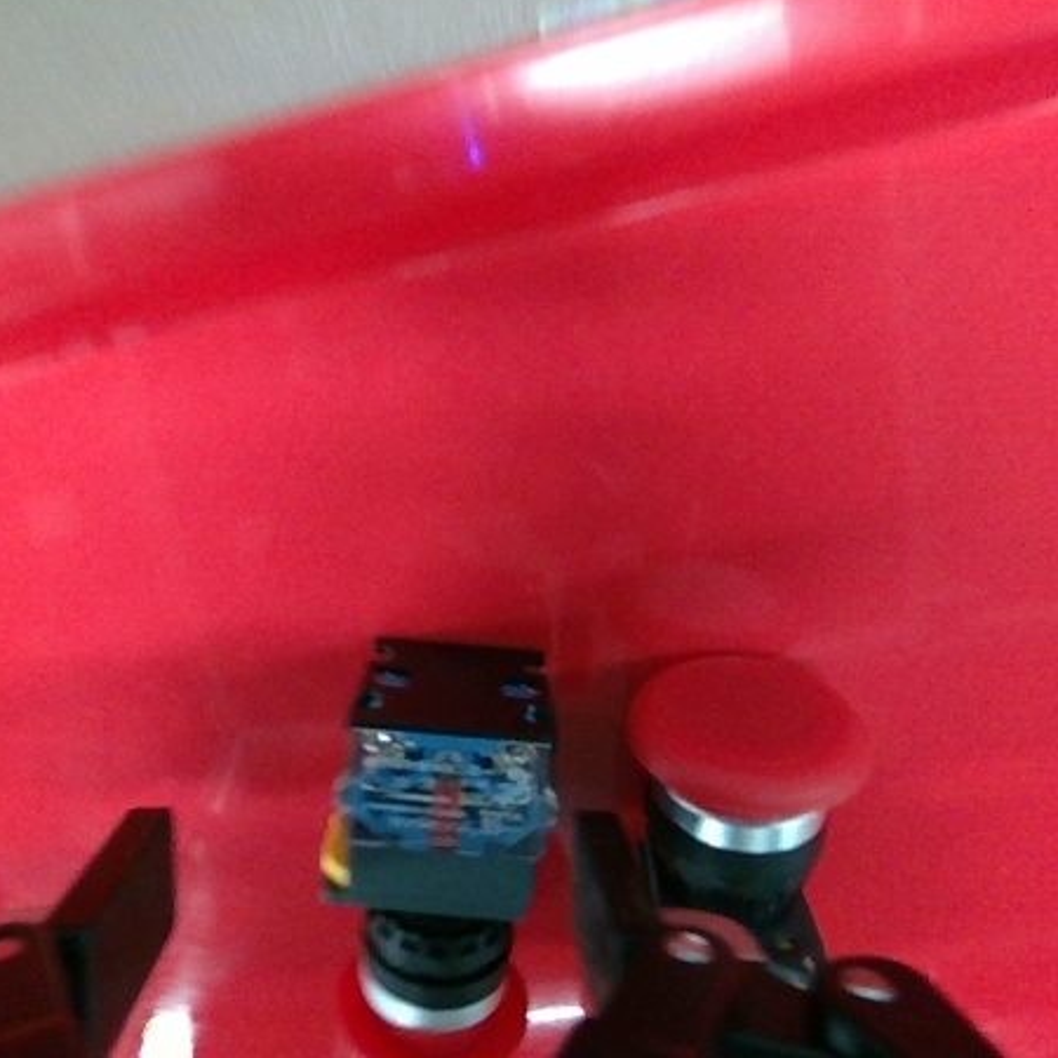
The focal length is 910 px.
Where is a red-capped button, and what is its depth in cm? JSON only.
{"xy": [748, 739], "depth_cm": 15.5}
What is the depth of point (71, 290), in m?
0.149
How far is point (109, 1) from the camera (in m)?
0.136
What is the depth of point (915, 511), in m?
0.157
